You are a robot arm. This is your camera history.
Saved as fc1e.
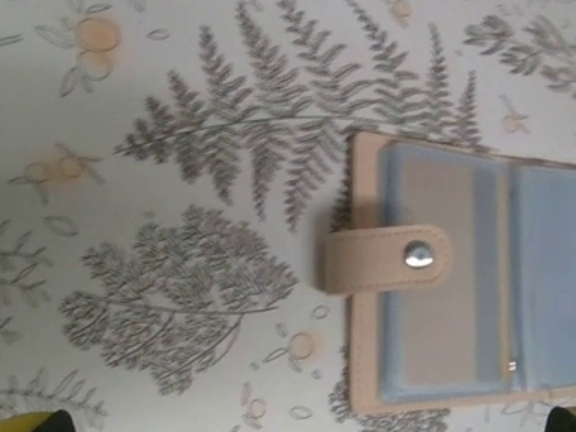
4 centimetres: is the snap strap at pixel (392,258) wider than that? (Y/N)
N.
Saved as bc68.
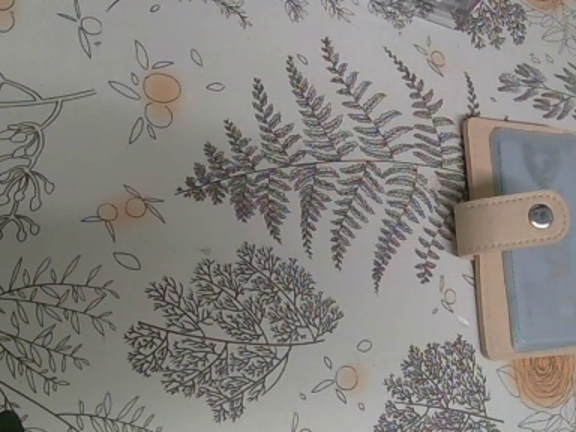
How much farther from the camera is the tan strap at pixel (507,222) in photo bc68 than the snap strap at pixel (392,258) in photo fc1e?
3.4 centimetres.
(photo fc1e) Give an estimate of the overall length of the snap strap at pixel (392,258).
Around 4.4 centimetres.
